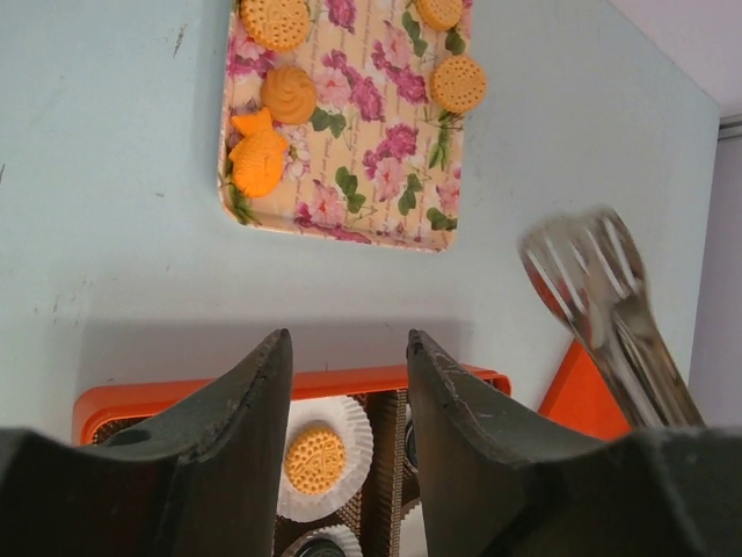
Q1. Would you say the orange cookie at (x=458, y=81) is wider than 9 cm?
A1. no

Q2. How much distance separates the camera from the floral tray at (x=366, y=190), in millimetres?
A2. 398 mm

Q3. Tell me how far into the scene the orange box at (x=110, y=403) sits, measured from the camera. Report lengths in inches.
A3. 10.5 in

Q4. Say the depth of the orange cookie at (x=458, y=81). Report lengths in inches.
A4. 16.8 in

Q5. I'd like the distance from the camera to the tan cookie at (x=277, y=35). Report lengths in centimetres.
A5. 33.9 cm

